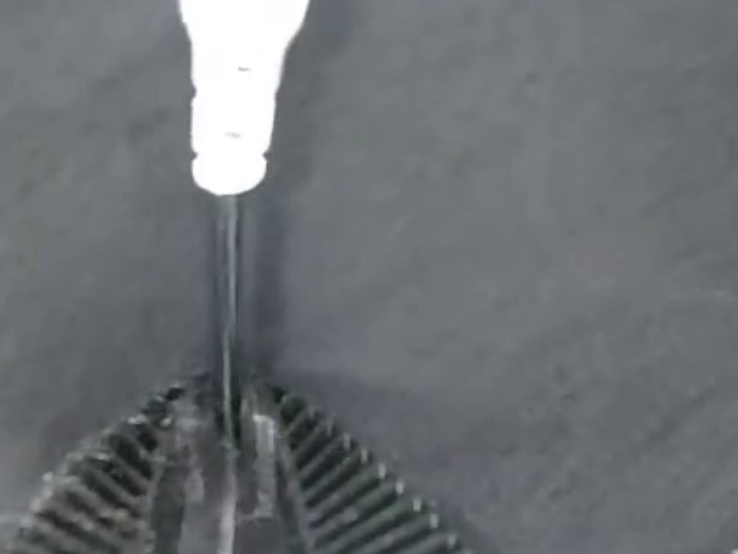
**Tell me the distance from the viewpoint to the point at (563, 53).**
Roughly 0.10 m.

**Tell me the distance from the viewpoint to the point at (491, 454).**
Roughly 0.13 m.

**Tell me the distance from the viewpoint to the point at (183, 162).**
Roughly 0.10 m.

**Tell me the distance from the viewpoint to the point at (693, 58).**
Roughly 0.11 m.

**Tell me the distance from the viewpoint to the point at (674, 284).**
Roughly 0.12 m.

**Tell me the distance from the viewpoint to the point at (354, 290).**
Roughly 0.11 m.

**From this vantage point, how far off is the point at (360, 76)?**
Depth: 0.10 m.

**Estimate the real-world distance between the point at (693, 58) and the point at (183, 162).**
That's roughly 0.07 m.

